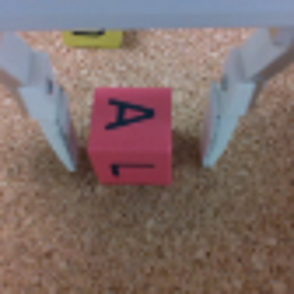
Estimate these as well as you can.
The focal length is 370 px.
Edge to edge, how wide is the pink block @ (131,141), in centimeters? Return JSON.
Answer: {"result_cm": 3}
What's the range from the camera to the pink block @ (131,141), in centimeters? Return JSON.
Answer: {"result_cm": 16}
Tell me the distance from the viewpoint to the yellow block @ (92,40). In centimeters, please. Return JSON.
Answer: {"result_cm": 22}
